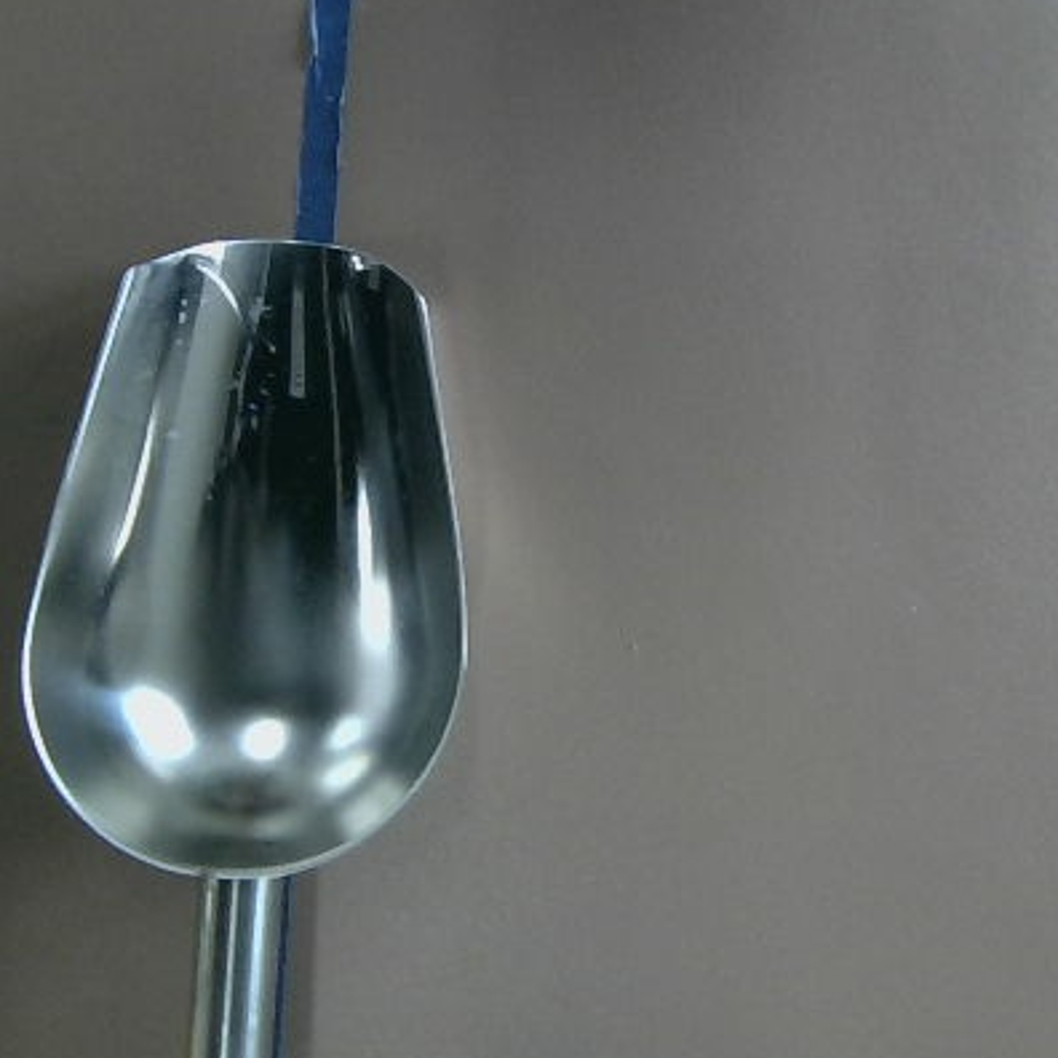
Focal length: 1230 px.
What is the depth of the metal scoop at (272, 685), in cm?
27.7
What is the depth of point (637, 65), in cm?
31.2
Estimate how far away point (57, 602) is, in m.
0.282
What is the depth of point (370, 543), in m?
0.295
